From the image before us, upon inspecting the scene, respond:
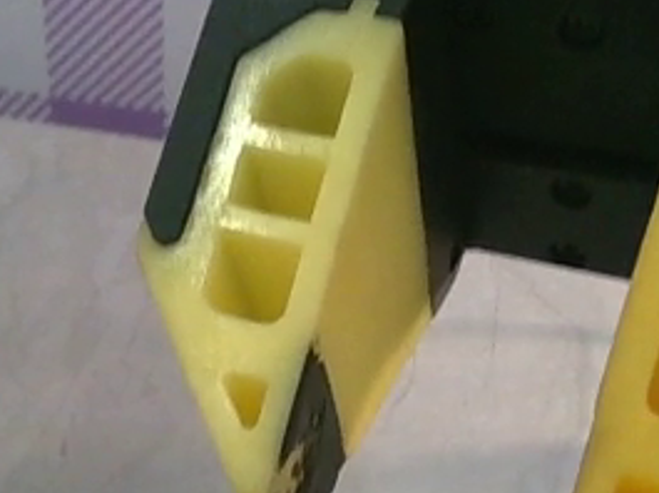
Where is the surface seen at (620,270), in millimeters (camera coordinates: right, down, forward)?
(49, 4, 162)

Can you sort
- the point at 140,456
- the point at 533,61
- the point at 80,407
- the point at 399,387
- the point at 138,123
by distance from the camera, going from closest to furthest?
the point at 533,61 → the point at 140,456 → the point at 80,407 → the point at 399,387 → the point at 138,123

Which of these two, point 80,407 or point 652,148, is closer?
point 652,148

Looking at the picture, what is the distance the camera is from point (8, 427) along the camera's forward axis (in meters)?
0.398

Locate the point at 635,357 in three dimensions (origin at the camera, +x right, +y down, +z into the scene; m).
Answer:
(0.031, 0.011, 0.098)

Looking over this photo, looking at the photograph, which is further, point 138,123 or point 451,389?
point 138,123

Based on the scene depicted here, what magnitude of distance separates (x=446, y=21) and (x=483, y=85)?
1.4 centimetres

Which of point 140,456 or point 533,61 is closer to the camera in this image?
point 533,61

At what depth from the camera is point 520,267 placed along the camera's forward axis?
1.811ft

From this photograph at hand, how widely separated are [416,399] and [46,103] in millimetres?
445

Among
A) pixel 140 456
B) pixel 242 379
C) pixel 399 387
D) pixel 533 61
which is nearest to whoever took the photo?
pixel 242 379

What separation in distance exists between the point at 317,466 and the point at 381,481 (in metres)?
0.279

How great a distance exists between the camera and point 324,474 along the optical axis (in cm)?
11.9

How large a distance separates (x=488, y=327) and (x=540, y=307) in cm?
3.9

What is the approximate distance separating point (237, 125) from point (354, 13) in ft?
0.066

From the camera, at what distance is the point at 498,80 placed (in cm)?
14.8

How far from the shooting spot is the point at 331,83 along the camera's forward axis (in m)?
0.124

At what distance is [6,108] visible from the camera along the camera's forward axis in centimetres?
76.6

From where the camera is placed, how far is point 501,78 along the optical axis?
0.147m

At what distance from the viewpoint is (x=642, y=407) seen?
3.76 inches

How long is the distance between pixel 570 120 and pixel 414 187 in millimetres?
29

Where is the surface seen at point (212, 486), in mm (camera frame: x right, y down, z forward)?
(-46, 94, 376)

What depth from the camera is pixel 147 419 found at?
41.0 cm
